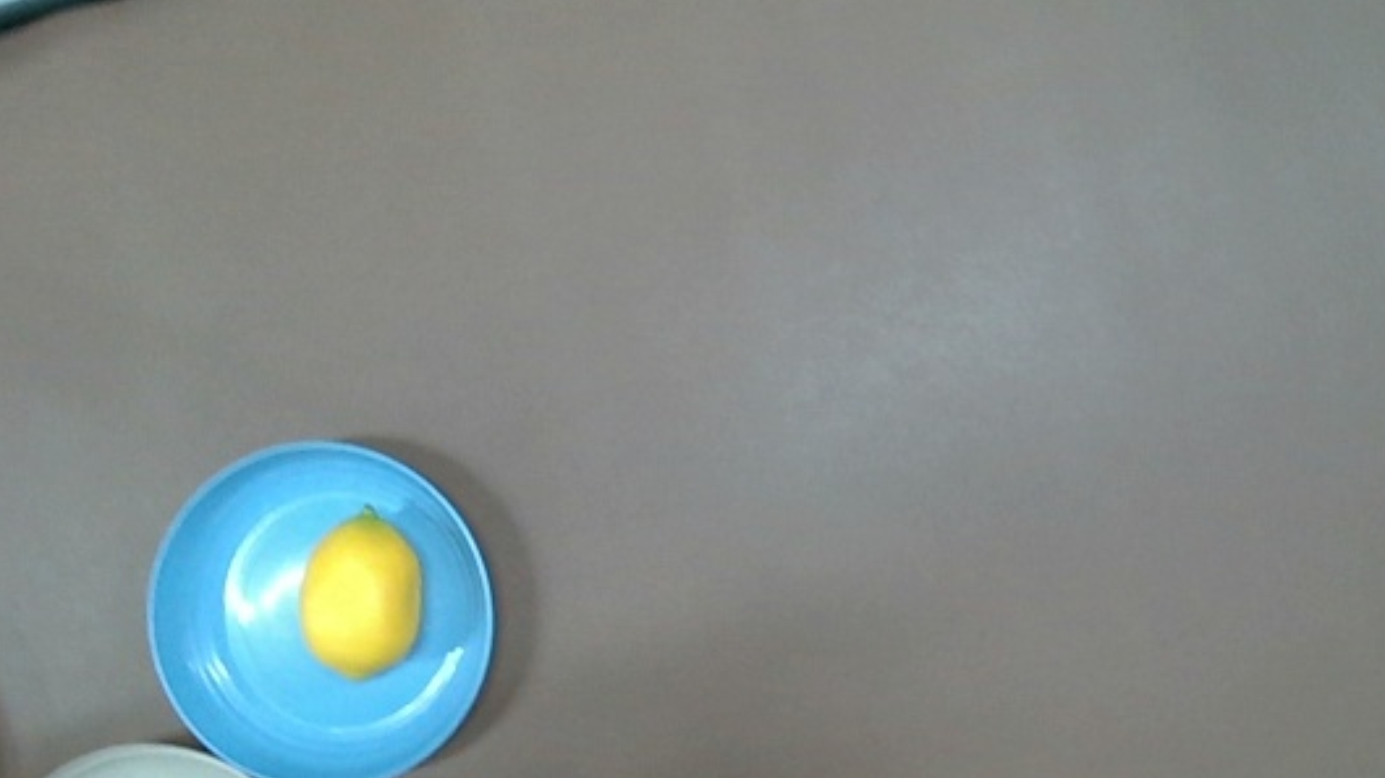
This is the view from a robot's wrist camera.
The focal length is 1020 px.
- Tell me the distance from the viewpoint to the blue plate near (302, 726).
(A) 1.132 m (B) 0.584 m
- B
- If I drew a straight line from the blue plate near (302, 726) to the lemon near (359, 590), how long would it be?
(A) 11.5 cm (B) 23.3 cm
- A
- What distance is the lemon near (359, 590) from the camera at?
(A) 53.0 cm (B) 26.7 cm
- A
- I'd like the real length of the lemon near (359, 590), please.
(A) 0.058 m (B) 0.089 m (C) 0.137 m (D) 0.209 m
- B
